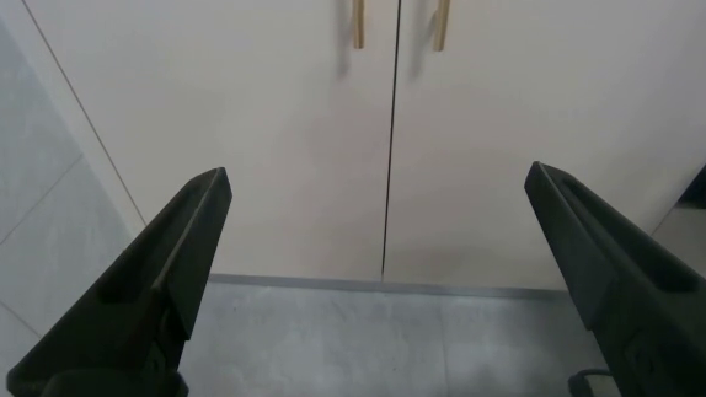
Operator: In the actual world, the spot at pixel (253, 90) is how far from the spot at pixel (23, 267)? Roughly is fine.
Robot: 0.34 m.
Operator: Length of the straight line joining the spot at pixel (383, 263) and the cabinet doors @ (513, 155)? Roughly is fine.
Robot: 0.28 m.
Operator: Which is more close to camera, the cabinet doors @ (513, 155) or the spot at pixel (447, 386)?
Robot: The cabinet doors @ (513, 155).
